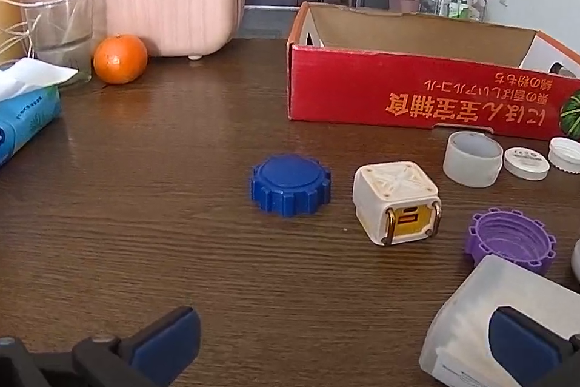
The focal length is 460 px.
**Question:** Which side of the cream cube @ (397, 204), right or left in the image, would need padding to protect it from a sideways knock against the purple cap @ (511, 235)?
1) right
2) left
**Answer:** 1) right

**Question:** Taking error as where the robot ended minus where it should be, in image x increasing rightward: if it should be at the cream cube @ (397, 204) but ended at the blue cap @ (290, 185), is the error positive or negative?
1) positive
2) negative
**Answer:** 2) negative

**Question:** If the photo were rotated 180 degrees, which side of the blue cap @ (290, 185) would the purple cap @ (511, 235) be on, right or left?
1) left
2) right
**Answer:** 1) left

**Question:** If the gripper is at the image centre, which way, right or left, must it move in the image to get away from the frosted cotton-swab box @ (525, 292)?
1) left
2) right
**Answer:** 1) left

